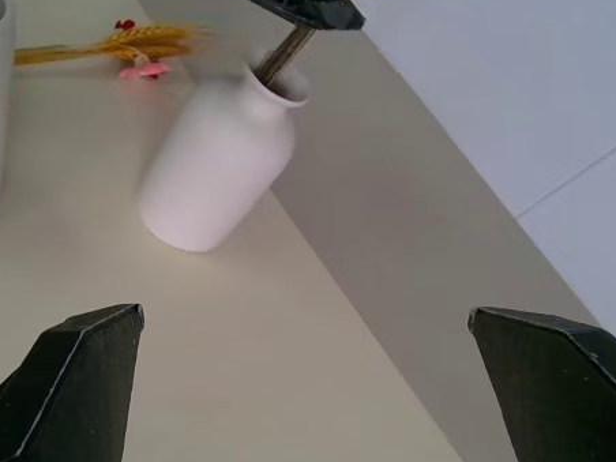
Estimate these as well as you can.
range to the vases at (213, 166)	14in
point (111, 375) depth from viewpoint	3in
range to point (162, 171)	15in
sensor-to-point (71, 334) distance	3in
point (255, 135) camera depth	13in
